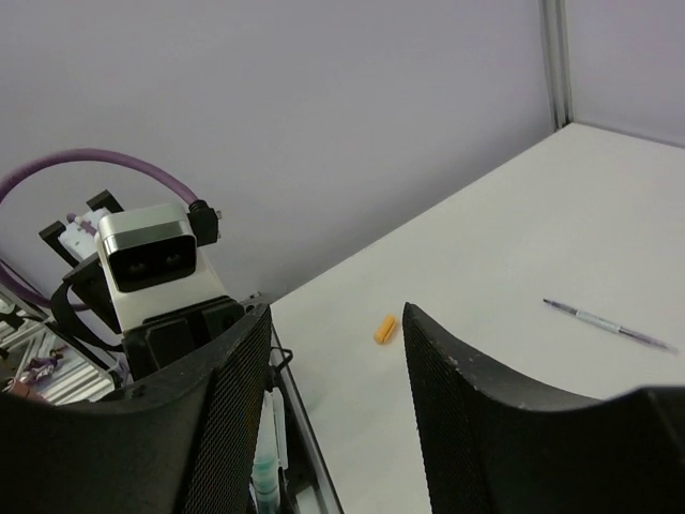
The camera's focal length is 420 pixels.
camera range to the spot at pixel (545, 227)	639 mm
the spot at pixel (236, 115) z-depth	655 mm
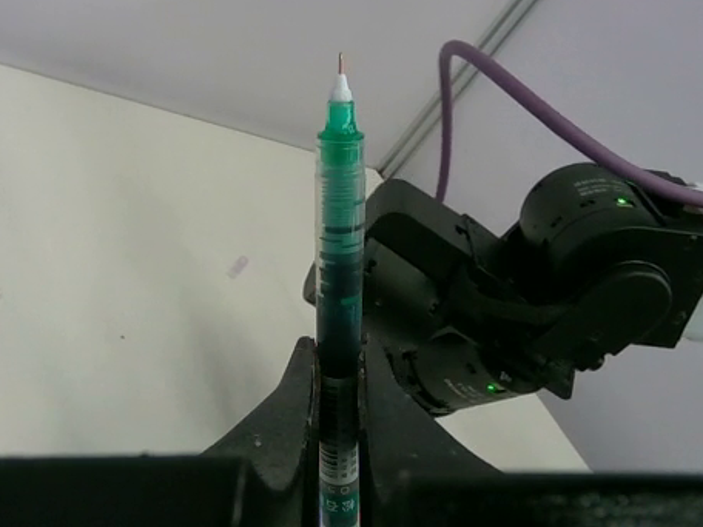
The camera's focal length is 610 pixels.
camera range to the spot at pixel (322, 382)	110 mm
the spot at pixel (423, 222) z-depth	256 mm
